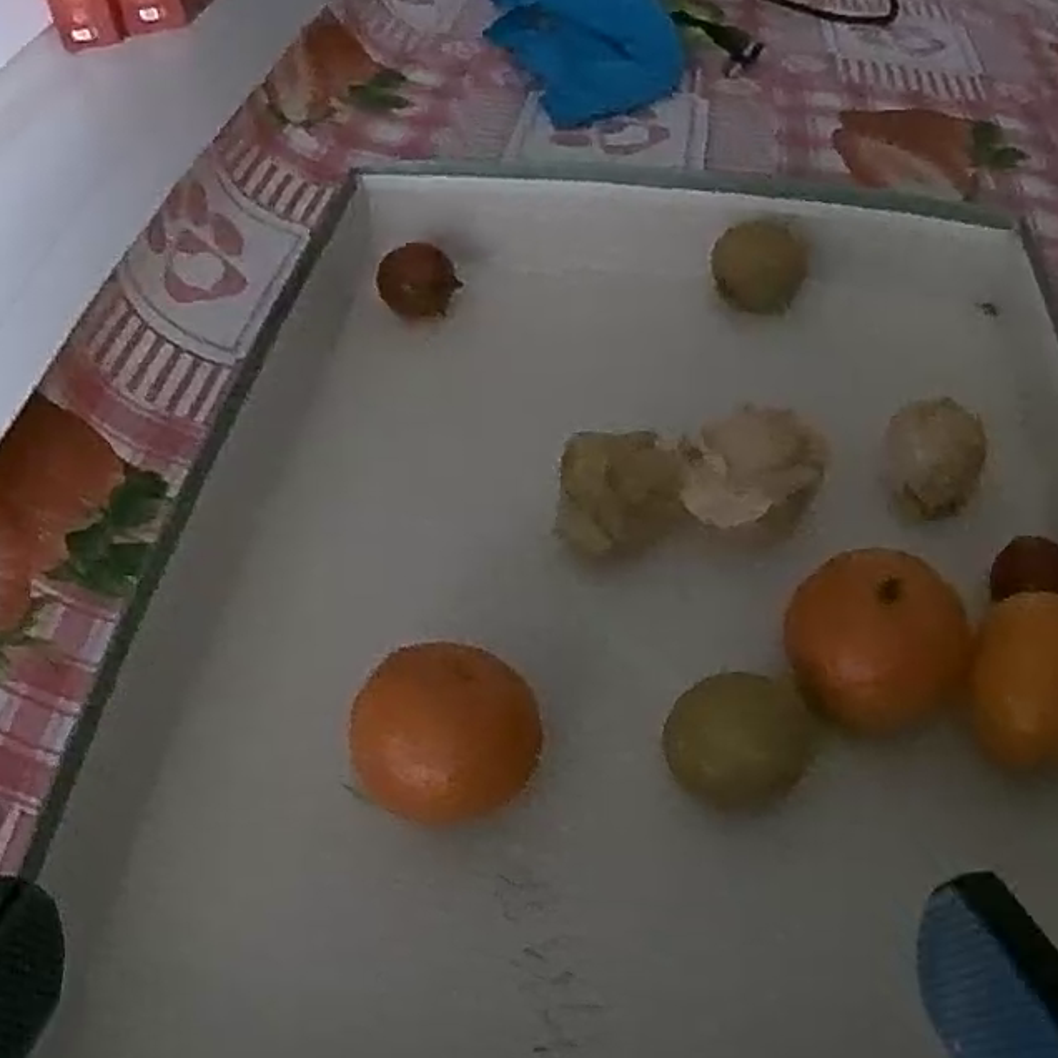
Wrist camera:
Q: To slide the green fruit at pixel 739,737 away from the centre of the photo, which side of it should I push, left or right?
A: left
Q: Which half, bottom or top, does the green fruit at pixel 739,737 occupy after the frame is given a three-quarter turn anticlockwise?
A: bottom
